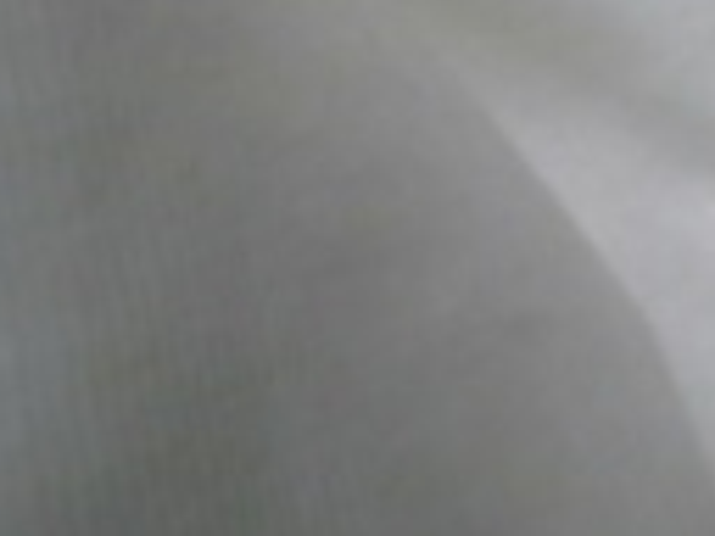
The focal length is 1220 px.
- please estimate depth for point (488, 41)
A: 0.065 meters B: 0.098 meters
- B
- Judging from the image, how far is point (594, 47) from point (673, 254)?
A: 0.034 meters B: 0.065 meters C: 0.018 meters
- C
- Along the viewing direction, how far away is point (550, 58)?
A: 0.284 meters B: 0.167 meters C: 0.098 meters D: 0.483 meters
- C
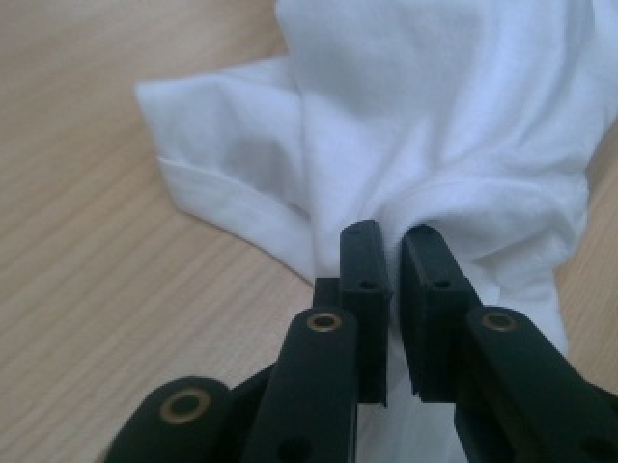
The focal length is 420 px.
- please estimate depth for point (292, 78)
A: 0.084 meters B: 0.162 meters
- B
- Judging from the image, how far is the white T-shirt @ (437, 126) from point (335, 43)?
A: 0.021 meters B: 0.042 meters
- B
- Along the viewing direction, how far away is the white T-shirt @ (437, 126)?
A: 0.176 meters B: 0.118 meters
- B
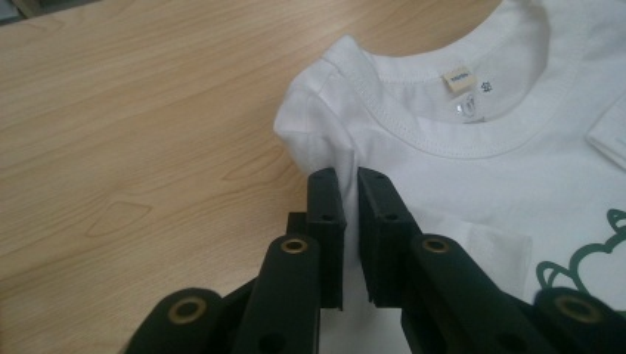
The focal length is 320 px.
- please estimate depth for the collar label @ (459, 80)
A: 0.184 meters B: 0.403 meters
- A
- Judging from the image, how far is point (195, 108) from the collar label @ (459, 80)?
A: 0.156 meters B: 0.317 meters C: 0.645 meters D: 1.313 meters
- A
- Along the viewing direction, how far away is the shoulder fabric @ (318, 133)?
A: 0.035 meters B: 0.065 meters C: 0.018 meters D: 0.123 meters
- D
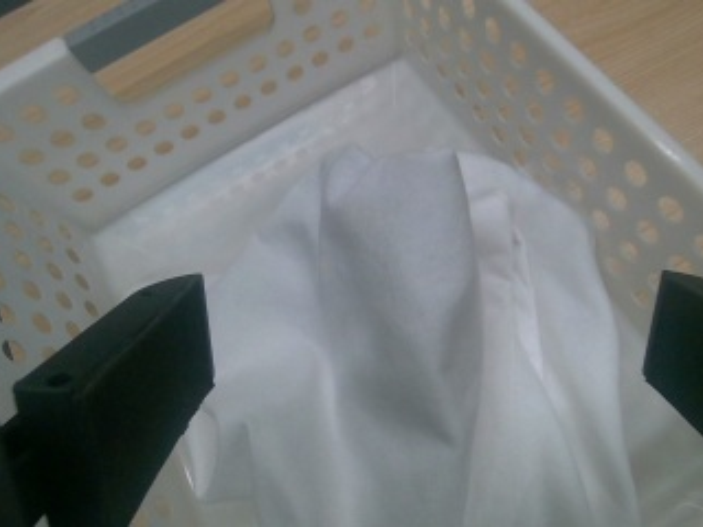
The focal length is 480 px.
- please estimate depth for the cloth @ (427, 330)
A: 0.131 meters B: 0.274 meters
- A
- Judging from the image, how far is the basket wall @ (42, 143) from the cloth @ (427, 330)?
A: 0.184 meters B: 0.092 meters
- A
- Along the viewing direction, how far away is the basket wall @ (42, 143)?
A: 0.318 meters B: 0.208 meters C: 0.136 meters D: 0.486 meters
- B
